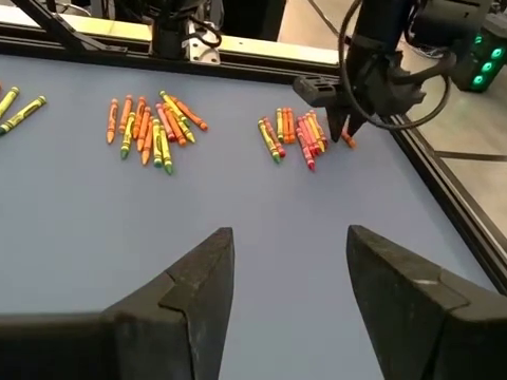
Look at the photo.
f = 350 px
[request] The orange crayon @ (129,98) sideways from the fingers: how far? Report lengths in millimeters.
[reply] left 190 millimetres
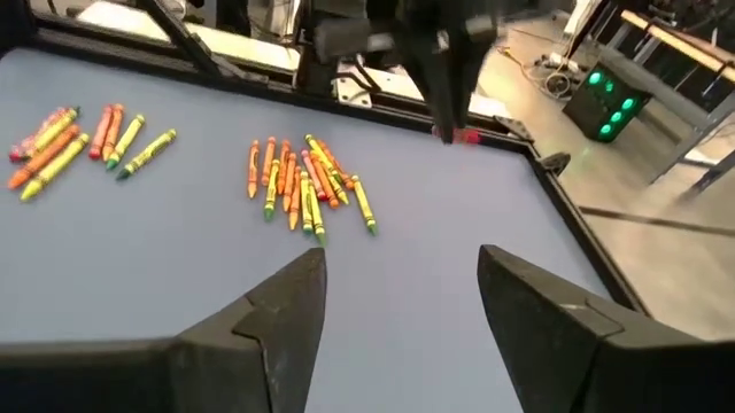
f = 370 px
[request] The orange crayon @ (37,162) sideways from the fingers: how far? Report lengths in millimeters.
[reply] left 304 millimetres
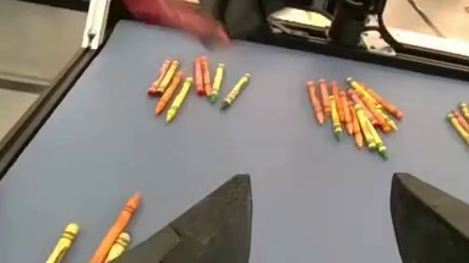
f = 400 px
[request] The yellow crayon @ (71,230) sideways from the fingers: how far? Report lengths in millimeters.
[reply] left 170 millimetres
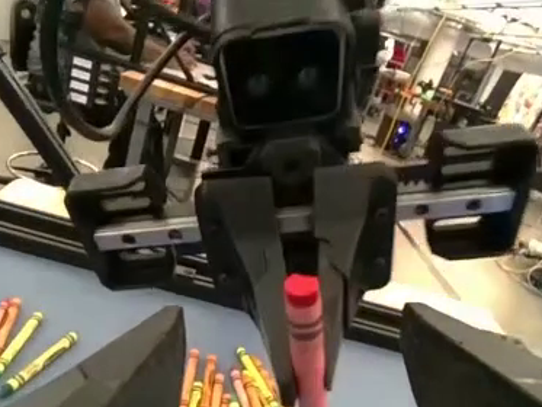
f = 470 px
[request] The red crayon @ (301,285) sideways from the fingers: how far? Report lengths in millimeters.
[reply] right 4 millimetres
